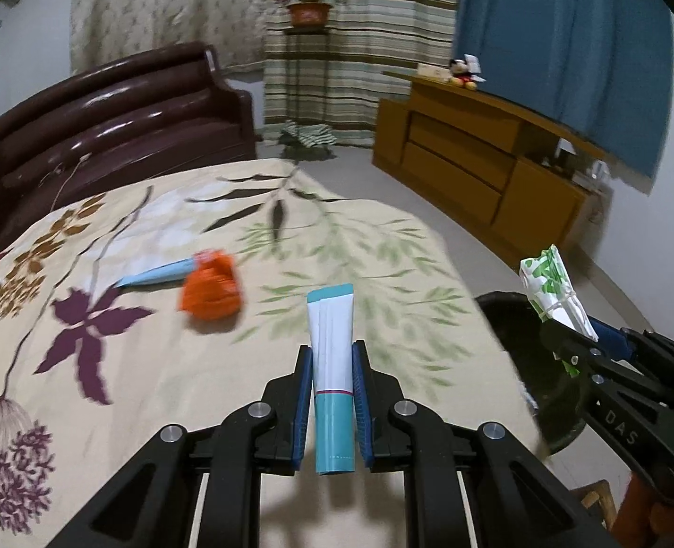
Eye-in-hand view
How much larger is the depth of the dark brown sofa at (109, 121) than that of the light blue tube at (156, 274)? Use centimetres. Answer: It's 108.8 cm farther away.
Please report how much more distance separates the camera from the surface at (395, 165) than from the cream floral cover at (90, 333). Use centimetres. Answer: Around 155.0 cm deeper.
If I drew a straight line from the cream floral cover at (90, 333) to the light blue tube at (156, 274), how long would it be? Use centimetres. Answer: Just about 7.9 cm.
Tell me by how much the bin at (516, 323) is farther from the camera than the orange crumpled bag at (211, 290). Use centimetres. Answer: The gap is 22.0 cm.
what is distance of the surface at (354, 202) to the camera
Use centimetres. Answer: It's about 32.9 cm away.
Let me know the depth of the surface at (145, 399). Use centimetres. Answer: It's about 14.1 cm away.
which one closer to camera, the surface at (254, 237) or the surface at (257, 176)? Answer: Pretty sure it's the surface at (254, 237).
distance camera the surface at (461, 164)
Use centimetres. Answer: Roughly 126.8 cm from the viewpoint.
